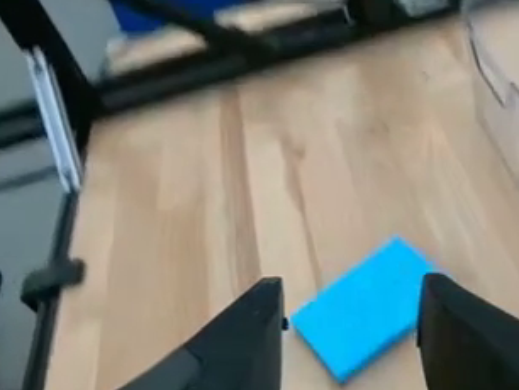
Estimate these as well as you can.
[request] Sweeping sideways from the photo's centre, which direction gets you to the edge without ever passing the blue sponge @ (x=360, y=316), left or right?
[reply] left
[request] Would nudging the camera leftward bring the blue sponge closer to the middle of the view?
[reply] no
